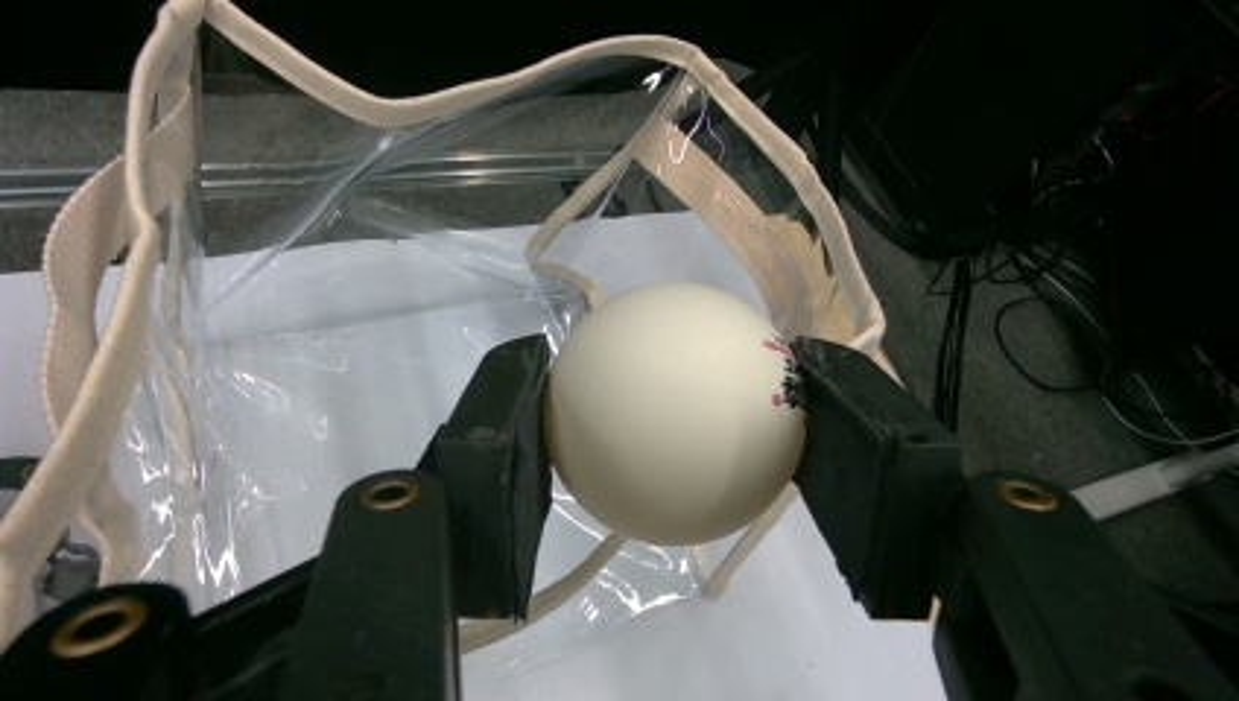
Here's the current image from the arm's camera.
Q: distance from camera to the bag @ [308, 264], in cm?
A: Estimated at 38.3 cm.
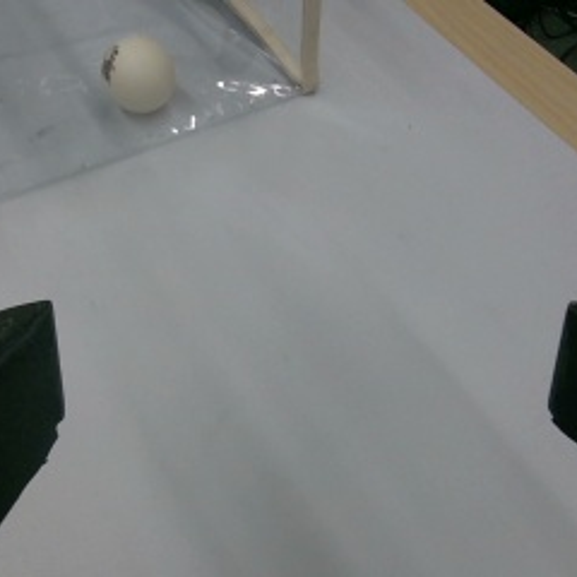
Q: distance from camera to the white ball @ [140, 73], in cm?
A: Estimated at 29.1 cm.
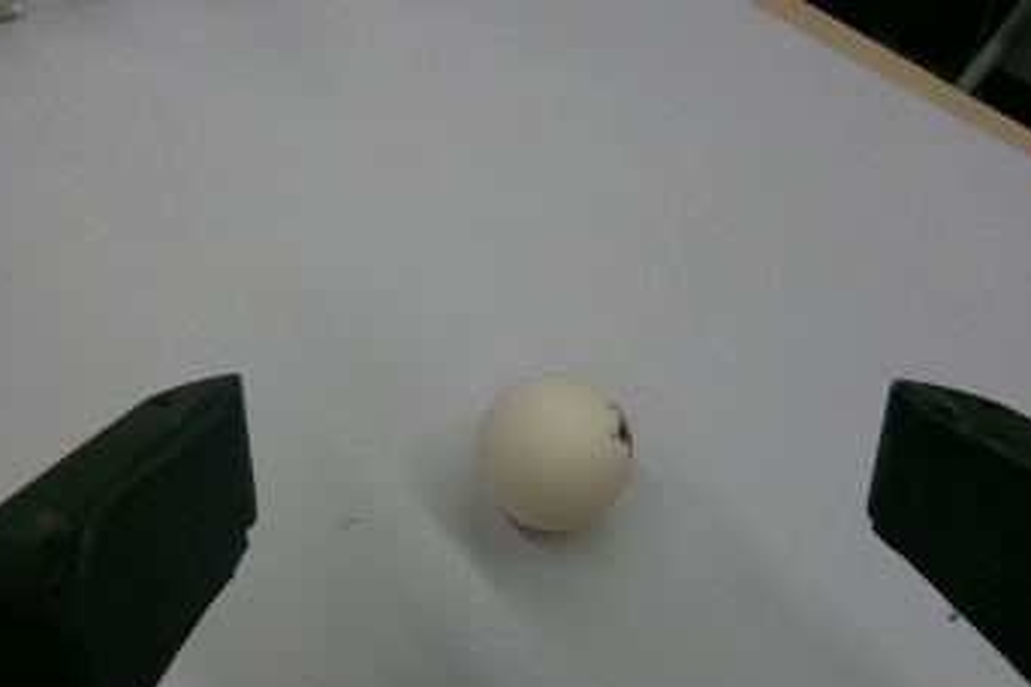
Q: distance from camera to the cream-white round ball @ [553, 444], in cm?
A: Estimated at 15.2 cm.
